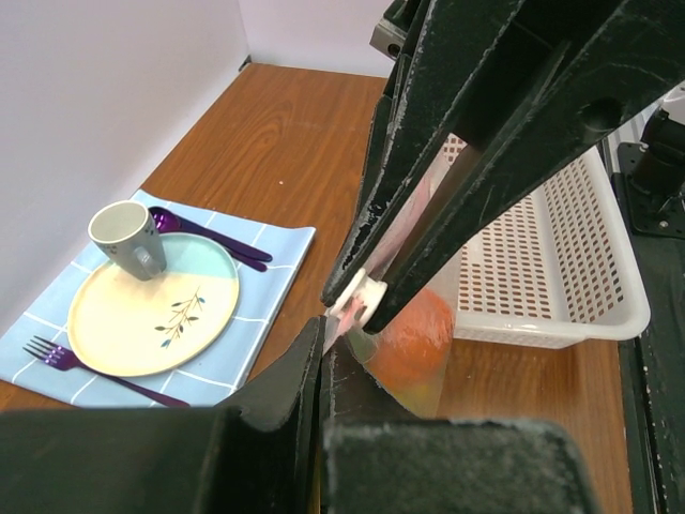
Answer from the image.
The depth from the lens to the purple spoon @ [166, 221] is 600 mm.
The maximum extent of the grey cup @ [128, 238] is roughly 101 mm.
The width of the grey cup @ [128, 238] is 68 mm.
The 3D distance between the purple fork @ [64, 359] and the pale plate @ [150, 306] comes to 107 mm.
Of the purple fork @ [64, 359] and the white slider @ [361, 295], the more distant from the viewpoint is the purple fork.
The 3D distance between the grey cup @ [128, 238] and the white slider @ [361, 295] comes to 430 mm.
